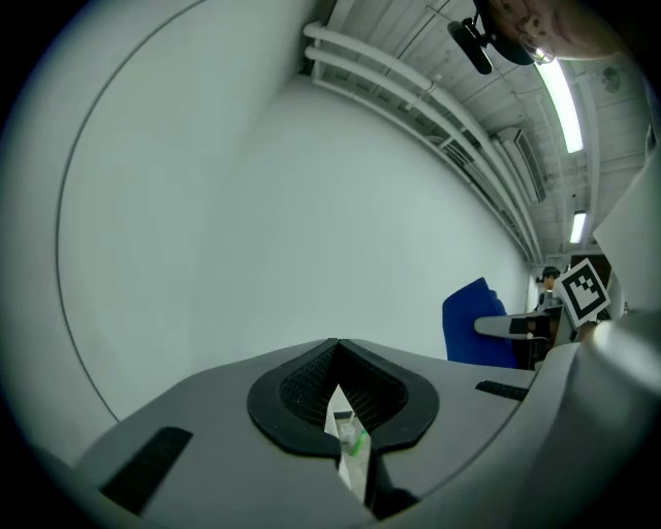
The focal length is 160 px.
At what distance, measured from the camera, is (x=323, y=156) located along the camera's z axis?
1.02 m

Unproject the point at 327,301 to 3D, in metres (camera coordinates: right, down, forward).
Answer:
(-0.038, 0.232, 0.954)

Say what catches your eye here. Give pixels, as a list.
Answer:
- cloth [462,319]

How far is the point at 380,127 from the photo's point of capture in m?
1.30

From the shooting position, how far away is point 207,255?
72.7cm

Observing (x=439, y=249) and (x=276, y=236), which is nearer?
(x=276, y=236)

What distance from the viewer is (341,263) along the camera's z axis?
3.300ft

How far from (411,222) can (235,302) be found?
1.44m

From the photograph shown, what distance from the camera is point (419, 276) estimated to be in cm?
123.8

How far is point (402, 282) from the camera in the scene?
1167 millimetres

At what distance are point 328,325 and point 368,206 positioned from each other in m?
0.89

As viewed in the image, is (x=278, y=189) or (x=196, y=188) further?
(x=278, y=189)

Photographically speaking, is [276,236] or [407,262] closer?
[276,236]

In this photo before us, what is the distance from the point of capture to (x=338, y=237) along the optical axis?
1.01 m

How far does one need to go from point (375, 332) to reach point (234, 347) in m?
0.92

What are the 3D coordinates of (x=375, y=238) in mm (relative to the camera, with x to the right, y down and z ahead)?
(304, -191, 1116)

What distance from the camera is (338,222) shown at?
102.1 centimetres

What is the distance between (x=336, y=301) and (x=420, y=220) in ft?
3.54
